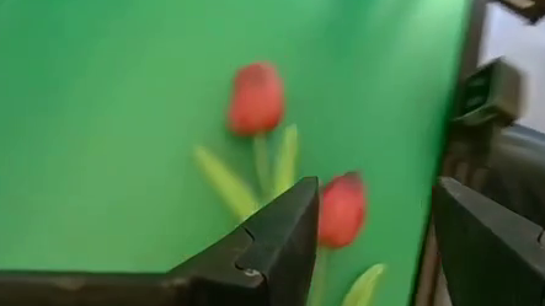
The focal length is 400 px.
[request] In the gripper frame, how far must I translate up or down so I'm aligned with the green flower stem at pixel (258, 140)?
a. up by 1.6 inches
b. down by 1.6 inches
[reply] b
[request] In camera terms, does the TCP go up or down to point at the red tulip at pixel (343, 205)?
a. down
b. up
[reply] a
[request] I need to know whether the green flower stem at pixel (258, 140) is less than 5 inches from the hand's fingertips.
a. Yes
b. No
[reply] b
